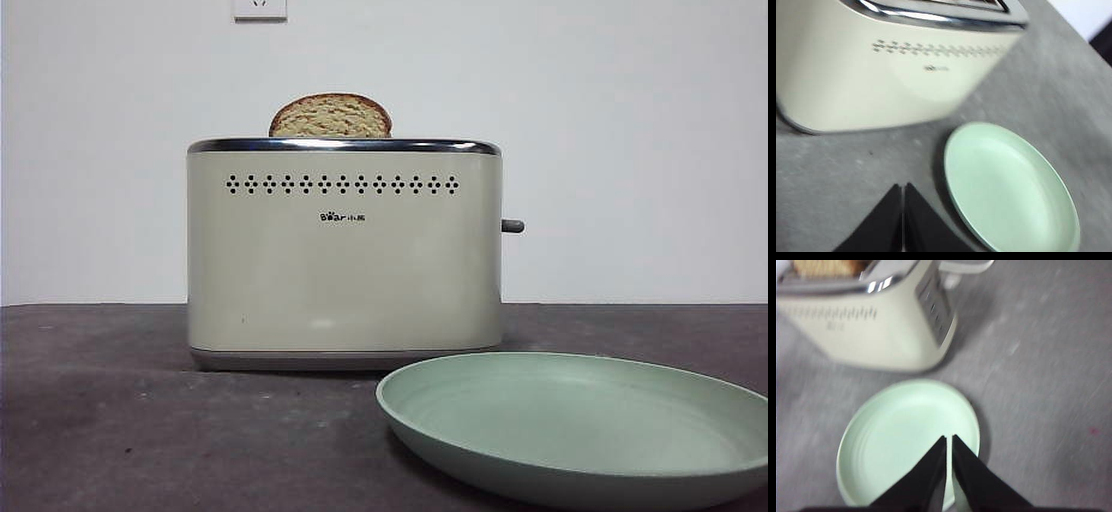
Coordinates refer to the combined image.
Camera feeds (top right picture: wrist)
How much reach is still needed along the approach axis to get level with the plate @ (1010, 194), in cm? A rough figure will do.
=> 29 centimeters
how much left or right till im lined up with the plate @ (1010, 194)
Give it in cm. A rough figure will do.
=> 14 centimeters right
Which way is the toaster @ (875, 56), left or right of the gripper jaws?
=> left
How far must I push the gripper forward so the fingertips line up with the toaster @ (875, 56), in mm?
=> 189 millimeters
